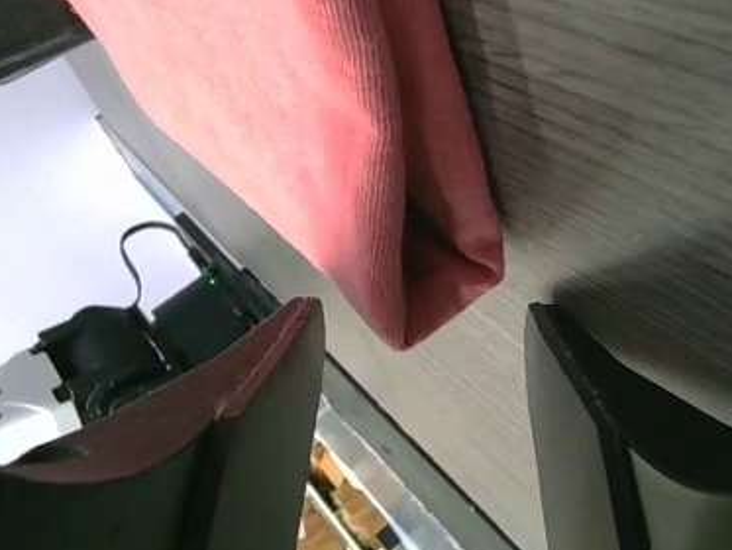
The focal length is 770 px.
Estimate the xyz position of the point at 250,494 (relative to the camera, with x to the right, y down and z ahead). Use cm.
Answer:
(-1.3, 2.5, 9.1)

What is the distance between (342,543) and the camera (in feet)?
9.802

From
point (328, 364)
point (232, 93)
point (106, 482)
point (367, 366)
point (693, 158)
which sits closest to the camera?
point (106, 482)

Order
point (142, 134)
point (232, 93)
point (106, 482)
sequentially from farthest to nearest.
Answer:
point (142, 134), point (232, 93), point (106, 482)

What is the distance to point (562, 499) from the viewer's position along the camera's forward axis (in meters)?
0.106

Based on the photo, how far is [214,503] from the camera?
0.078 meters

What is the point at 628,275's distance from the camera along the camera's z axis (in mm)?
116

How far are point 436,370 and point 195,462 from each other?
197 millimetres

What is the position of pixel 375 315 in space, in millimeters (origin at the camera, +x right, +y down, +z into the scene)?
(2, 7, 135)

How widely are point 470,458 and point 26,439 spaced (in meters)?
0.348

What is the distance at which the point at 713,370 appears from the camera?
0.371ft

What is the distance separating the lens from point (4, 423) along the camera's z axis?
52.0cm

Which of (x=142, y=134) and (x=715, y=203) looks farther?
(x=142, y=134)

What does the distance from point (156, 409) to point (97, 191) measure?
815 millimetres

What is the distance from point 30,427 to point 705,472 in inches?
21.03

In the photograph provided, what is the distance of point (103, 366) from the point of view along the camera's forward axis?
552 mm

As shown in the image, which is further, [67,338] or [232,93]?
[67,338]

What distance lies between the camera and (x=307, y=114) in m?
0.119

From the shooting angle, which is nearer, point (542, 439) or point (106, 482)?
point (106, 482)

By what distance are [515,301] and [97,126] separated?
2.440 feet

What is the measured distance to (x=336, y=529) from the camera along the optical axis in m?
2.916

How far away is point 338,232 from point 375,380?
10.23 inches

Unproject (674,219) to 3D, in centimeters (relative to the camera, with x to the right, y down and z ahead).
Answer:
(4.0, -0.7, 9.7)
